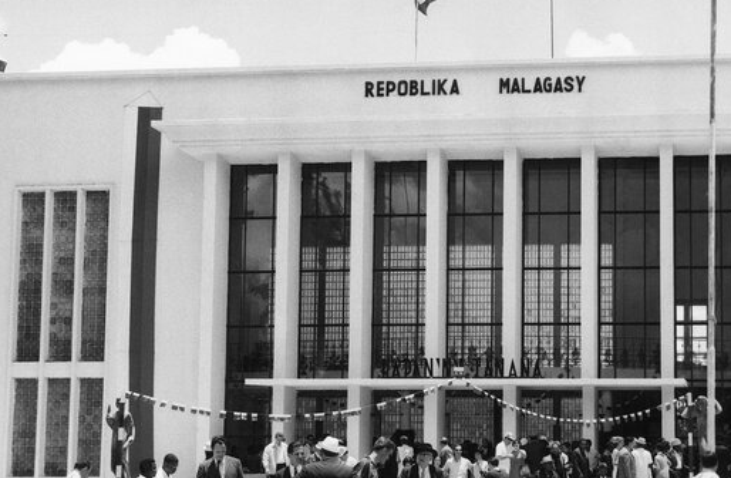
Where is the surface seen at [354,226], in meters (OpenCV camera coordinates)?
(-0.26, -0.29, 35.12)

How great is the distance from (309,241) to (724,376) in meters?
10.6

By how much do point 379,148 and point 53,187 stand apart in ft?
27.9

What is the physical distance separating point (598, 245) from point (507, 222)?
2280 mm

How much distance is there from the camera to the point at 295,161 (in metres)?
35.8

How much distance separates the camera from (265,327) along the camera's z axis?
36.0m

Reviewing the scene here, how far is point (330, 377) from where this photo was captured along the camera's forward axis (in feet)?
116

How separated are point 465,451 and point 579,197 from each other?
33.8 ft

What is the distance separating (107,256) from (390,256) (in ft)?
23.4

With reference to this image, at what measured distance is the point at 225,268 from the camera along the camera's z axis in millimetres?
35975

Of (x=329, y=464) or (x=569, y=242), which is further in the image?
(x=569, y=242)

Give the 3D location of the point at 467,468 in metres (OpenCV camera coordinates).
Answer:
(1.82, 4.12, 25.83)

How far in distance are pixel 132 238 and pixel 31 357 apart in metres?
4.02

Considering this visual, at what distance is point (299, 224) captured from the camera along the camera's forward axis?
36153 millimetres

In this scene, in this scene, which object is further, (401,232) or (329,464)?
(401,232)

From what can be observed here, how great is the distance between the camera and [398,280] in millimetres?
35851

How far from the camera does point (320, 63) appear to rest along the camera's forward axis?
36.2 metres

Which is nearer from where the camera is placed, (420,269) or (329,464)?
(329,464)

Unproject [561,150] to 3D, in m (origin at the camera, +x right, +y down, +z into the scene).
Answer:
(4.71, -2.14, 34.82)

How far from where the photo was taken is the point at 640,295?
34.5 meters

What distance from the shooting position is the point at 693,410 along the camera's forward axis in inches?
1259
